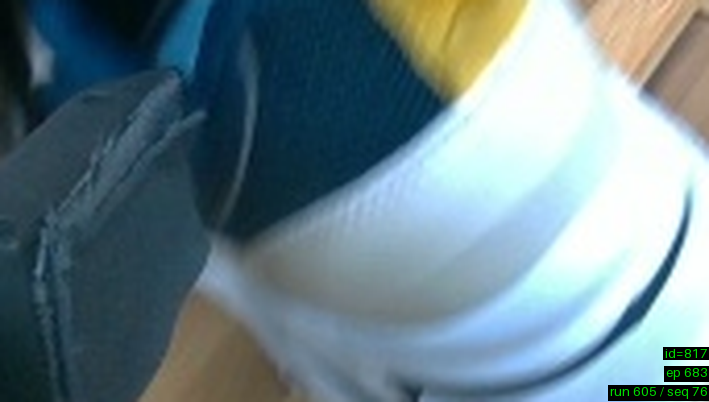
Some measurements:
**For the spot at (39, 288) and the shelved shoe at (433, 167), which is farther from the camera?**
The shelved shoe at (433, 167), it's more distant.

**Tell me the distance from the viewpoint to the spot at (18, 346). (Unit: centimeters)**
I'd estimate 7.5 cm.

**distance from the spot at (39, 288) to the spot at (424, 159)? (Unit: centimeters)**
It comes to 4.3 cm.

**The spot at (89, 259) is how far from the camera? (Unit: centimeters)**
I'd say 7.9 cm.

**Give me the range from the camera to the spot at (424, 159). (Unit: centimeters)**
Its depth is about 10.0 cm.

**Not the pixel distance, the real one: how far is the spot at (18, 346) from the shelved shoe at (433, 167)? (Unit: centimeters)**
approx 4.6 cm

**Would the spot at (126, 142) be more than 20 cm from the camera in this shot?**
no

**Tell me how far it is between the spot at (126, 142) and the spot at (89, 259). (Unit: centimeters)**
The distance is about 1.4 cm.

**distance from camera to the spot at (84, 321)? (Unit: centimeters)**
Around 7.9 cm.

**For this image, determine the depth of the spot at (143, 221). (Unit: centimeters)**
Looks like 9.0 cm.

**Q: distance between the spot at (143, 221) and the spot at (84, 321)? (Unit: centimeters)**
approx 1.4 cm

